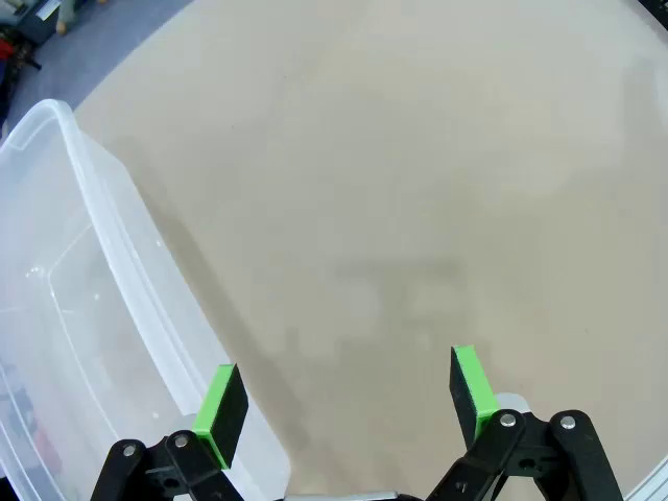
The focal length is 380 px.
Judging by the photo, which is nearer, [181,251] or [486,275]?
[486,275]

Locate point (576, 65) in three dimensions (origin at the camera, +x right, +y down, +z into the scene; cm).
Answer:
(20.1, -15.8, 23.9)

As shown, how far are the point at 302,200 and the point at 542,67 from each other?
221 millimetres

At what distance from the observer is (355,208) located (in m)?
0.256

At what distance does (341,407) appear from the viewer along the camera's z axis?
0.795 feet

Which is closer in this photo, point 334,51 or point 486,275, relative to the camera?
point 486,275

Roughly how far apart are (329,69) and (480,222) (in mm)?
164

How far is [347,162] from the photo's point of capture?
261 mm

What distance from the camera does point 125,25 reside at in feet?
4.641

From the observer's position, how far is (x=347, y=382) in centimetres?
24.4

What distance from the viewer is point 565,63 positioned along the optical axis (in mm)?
241

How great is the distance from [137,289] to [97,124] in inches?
9.67

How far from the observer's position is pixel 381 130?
0.852 feet

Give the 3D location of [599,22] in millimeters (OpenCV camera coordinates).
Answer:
(246, -216, 237)

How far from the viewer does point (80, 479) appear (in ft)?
0.892

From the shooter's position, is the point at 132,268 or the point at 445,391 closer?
the point at 132,268

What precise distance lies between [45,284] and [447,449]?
38.5cm
